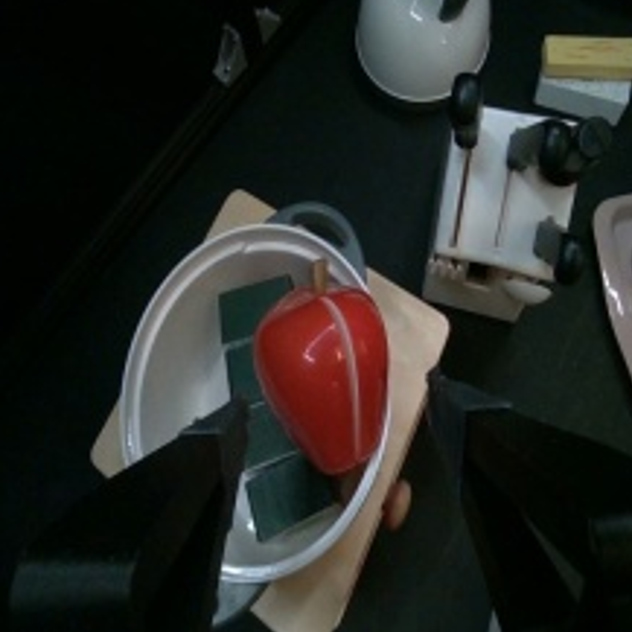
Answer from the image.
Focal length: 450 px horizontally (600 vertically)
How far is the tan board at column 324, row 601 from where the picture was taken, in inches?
8.4
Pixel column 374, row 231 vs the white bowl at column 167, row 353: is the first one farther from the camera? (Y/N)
Y.
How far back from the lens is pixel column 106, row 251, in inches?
16.0
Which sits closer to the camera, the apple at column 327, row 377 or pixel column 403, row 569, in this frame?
apple at column 327, row 377
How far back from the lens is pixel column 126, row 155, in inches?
15.6
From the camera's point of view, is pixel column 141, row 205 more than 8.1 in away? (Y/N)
Y.
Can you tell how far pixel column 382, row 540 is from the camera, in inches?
12.6
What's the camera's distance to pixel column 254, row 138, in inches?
16.9
